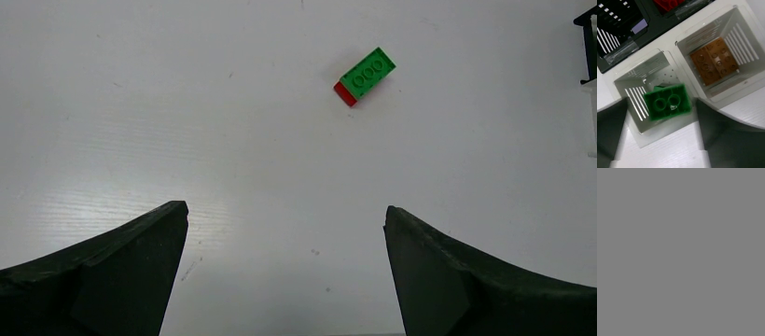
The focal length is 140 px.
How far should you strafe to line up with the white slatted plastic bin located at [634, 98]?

left: 42 millimetres

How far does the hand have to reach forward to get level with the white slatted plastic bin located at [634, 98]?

30 millimetres

